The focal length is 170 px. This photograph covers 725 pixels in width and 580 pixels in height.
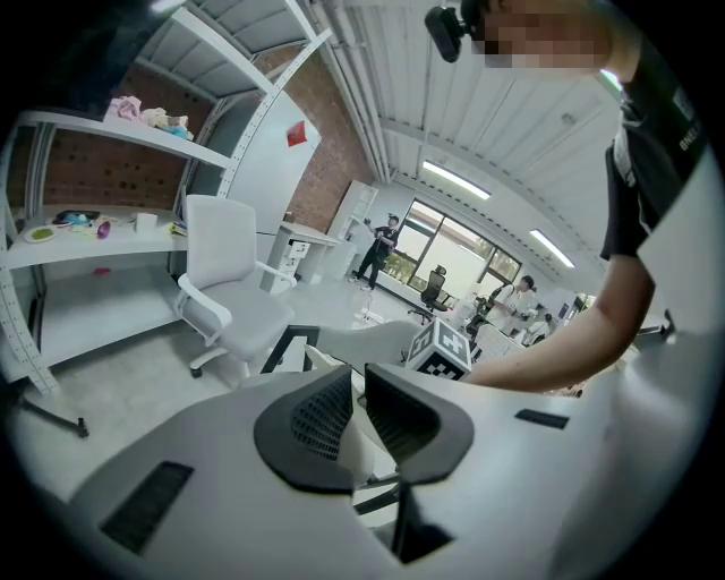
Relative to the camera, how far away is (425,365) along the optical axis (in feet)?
0.615

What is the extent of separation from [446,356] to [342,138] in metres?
3.004

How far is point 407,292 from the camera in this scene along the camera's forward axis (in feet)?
14.732

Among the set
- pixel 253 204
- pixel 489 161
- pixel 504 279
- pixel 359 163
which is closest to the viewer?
pixel 253 204

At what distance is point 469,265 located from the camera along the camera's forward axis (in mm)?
4155

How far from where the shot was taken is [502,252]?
3892 millimetres

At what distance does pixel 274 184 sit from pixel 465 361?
1.293 m

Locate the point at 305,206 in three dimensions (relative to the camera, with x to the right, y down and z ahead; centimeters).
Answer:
(-79.7, -115.4, 231.5)

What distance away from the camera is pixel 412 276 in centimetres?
455.0

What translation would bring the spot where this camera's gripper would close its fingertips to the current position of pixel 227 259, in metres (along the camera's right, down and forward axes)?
(-0.695, -0.185, 0.642)

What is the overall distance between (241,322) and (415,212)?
4595 mm

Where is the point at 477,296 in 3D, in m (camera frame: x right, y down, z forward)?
(3.061, 0.285, 3.931)

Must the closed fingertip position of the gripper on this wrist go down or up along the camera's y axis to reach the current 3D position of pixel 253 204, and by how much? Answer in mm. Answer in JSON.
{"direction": "up", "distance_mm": 558}

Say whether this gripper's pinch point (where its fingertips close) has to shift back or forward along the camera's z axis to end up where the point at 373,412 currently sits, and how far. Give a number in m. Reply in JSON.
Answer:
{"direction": "back", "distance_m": 0.018}

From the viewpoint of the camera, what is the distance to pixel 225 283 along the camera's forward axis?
0.850 m

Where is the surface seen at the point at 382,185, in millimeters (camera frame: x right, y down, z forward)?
(590, -2623, 4077)

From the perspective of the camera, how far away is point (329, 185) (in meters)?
2.530

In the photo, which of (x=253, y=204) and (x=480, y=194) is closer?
(x=253, y=204)

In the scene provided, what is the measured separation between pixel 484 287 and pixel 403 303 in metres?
2.383

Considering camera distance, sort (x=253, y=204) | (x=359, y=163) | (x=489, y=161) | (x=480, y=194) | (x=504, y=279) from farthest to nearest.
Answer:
(x=504, y=279)
(x=359, y=163)
(x=480, y=194)
(x=489, y=161)
(x=253, y=204)

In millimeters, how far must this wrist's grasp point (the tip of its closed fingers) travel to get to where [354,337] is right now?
517

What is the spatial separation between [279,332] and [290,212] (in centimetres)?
171.2

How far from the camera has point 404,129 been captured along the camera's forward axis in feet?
6.787

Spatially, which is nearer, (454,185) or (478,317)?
(478,317)

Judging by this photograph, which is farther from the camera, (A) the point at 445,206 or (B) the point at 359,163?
(A) the point at 445,206

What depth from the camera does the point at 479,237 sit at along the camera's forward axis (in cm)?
397.4

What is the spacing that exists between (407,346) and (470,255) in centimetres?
463.6
